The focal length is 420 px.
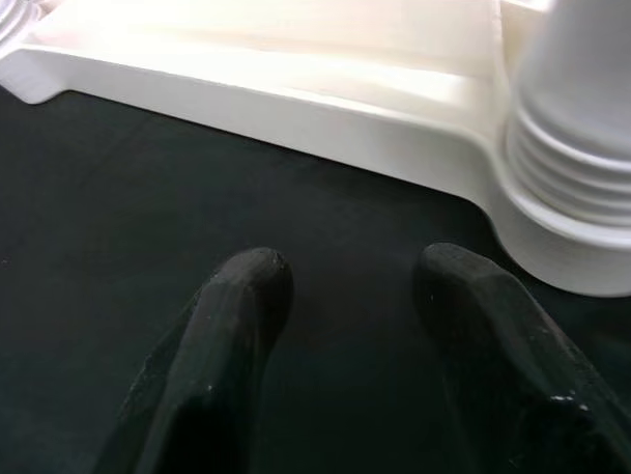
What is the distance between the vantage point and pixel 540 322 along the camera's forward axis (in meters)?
0.064

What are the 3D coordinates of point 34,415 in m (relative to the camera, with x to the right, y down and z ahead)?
(-0.099, 0.063, 0.147)

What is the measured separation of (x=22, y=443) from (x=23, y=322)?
0.170ft

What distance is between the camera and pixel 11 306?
181mm

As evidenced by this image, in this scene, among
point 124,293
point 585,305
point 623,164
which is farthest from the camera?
point 124,293

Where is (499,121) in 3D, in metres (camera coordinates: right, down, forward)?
(0.054, -0.034, 0.124)

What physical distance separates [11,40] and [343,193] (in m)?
0.224

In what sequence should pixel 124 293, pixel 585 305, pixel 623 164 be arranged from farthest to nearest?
1. pixel 124 293
2. pixel 585 305
3. pixel 623 164

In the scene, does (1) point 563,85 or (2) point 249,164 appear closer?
(1) point 563,85

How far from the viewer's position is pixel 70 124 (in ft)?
0.798

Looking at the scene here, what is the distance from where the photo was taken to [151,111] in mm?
222

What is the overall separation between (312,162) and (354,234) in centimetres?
4.0

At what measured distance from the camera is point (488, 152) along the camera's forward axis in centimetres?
11.0

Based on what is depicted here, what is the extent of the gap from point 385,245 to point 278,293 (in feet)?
0.199

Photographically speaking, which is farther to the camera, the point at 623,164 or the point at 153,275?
the point at 153,275

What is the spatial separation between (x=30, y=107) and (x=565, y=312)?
313 mm

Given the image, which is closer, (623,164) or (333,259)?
(623,164)

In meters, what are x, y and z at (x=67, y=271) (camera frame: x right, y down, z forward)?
(-0.108, 0.015, 0.181)

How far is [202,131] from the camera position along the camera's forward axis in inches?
7.86

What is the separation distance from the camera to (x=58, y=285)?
7.03 inches

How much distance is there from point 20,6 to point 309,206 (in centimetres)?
22.7

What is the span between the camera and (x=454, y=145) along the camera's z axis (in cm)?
11.9

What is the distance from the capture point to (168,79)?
0.188m
